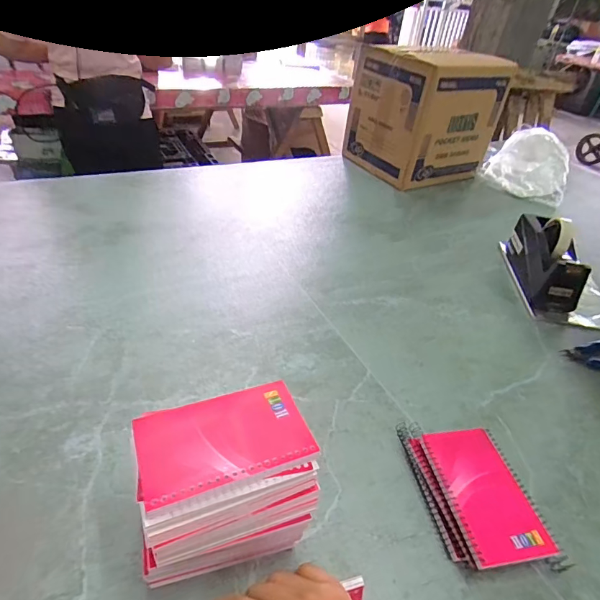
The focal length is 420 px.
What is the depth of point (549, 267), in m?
0.732
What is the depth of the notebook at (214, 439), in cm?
33.5
